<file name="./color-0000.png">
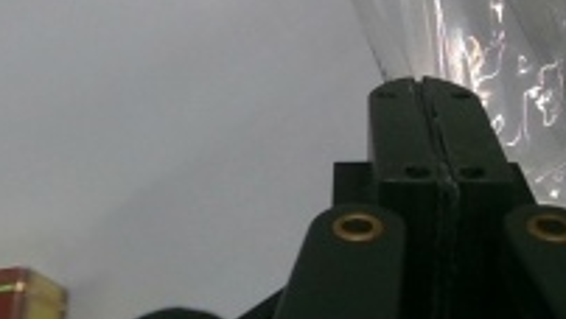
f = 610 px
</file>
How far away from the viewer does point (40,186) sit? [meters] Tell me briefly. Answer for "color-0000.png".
Relative to the camera, point (40,186) sits at a depth of 0.190 m.
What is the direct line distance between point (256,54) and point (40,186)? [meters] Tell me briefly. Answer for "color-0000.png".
The actual distance between point (256,54) and point (40,186) is close to 0.075 m.
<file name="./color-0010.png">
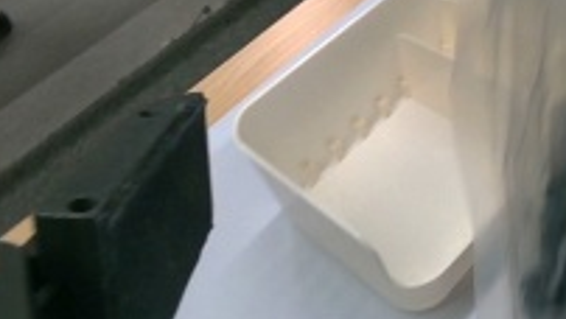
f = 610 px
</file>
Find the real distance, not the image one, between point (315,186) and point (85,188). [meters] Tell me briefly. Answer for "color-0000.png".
The segment joining point (315,186) and point (85,188) has a length of 0.067 m.
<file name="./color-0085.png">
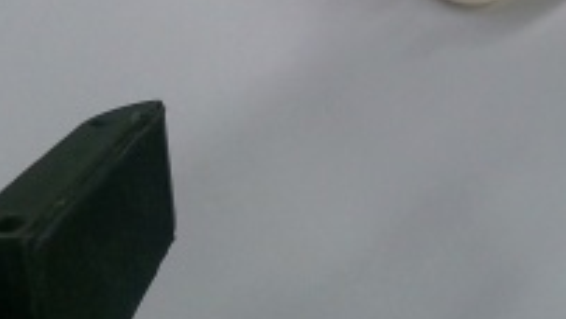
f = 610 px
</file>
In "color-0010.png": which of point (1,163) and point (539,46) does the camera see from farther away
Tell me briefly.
Measured from the camera, the farther of point (1,163) and point (539,46) is point (1,163).
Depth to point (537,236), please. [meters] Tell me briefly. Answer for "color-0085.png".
The camera sees point (537,236) at a depth of 0.197 m.
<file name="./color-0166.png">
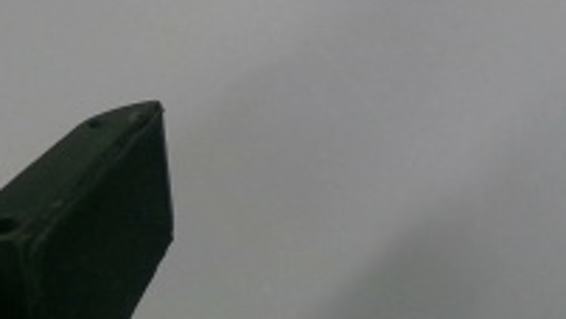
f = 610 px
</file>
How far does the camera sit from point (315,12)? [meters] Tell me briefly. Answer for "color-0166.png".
The estimated depth of point (315,12) from the camera is 0.195 m.
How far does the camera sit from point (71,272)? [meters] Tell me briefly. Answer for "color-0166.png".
From the lens, point (71,272) is about 0.077 m away.
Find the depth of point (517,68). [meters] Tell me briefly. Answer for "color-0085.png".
In camera coordinates, point (517,68) has a depth of 0.238 m.
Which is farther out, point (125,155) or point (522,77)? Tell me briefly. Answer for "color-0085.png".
Between point (522,77) and point (125,155), the one that lies farther from the camera is point (522,77).
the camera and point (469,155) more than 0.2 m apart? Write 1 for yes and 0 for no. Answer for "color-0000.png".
0
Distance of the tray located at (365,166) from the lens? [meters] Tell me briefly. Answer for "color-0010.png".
From where the picture was taken, the tray located at (365,166) is about 0.424 m away.
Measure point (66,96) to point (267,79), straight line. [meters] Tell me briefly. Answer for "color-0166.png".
The estimated distance from point (267,79) to point (66,96) is 0.070 m.
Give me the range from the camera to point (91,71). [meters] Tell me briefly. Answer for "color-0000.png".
Point (91,71) sits 0.205 m from the camera.
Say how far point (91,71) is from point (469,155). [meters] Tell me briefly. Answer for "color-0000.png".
The distance separating point (91,71) and point (469,155) is roughly 0.152 m.
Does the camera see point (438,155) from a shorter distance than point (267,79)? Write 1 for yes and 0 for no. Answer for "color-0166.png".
1
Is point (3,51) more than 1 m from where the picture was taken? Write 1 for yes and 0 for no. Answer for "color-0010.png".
1
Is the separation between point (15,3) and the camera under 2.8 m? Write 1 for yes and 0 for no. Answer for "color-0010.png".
1
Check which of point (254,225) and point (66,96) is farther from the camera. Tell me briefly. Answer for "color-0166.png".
Ranking point (254,225) and point (66,96) by depth, the farther comes out as point (66,96).
